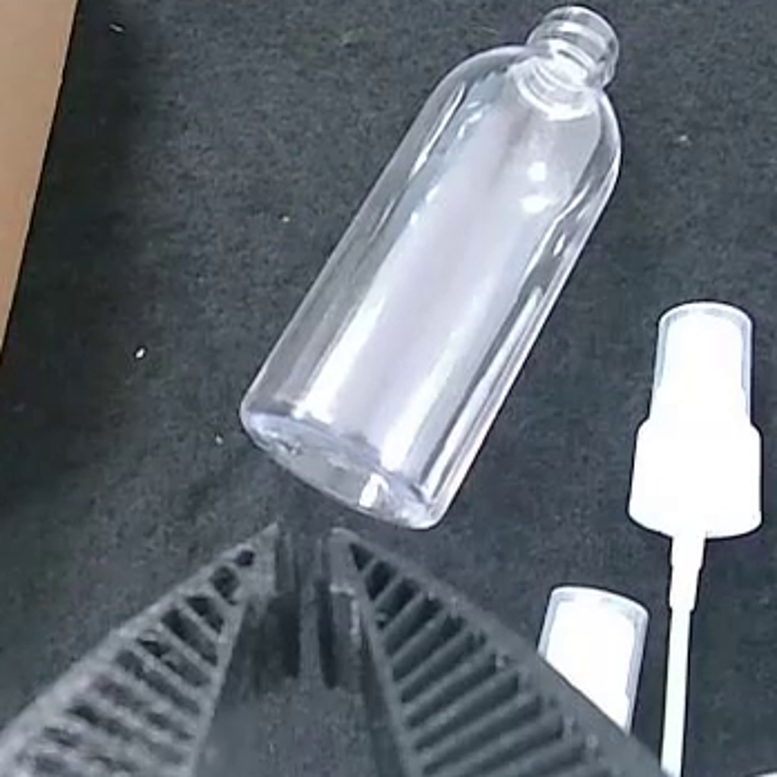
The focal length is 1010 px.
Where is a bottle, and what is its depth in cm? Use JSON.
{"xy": [380, 389], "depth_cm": 18.3}
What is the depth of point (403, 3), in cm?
25.9
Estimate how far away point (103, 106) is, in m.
0.254
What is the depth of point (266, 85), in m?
0.253
